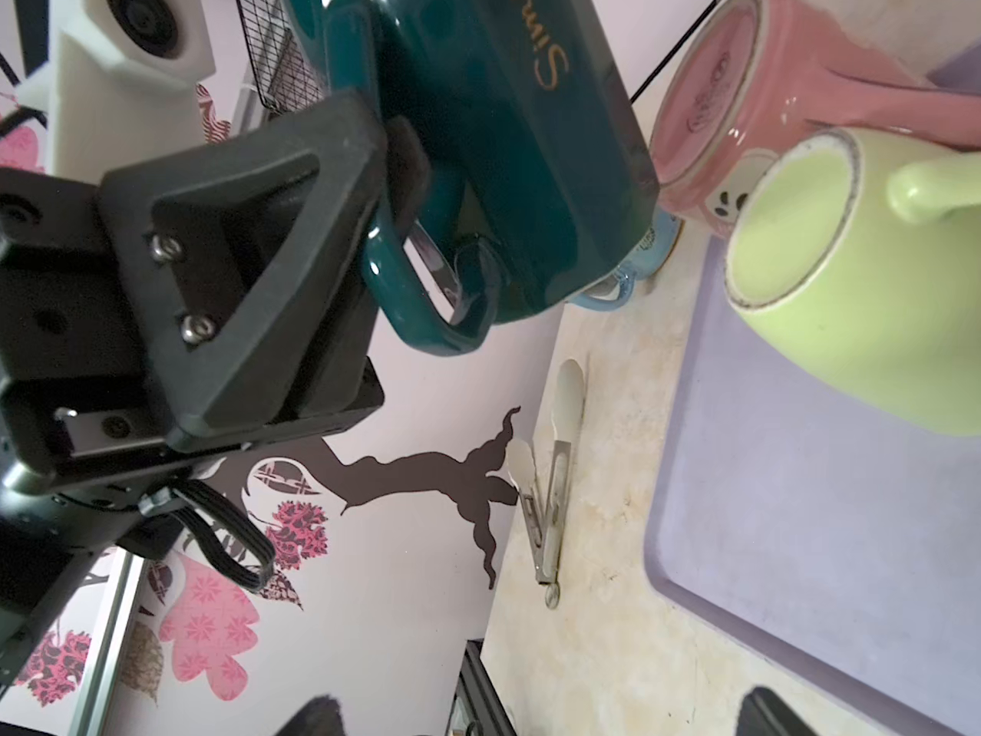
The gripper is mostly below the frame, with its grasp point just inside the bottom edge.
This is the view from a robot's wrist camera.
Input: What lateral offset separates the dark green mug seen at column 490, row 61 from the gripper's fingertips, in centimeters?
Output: Should be 1.4cm to the left.
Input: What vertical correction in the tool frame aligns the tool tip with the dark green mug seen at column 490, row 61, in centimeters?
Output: For the arm to point straight at the dark green mug seen at column 490, row 61, its up/down shift in the tool frame is 10.7cm up.
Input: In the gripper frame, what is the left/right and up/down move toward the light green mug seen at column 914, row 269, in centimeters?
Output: It's 11.0cm to the right and 5.9cm up in the gripper's frame.
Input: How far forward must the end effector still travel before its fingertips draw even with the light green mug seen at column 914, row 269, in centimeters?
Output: Looks like 9.5cm.
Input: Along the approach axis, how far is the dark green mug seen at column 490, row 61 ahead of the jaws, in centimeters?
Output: 9.1cm along the approach axis.
